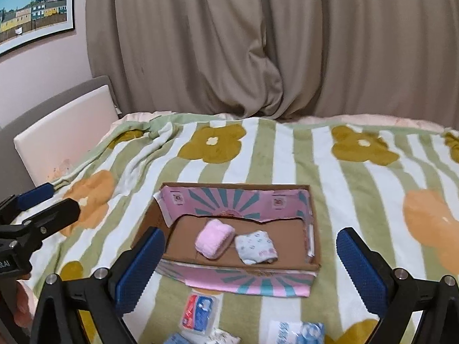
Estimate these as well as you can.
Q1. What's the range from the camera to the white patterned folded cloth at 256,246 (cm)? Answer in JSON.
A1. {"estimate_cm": 35.7}

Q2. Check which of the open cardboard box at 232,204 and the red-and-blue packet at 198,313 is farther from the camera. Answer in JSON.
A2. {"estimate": "open cardboard box"}

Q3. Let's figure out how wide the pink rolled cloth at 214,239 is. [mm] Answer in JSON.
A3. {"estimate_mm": 58}

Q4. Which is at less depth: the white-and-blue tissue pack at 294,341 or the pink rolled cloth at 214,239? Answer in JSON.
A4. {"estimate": "white-and-blue tissue pack"}

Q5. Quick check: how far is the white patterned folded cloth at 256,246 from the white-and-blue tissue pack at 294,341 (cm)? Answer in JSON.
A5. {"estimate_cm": 18.6}

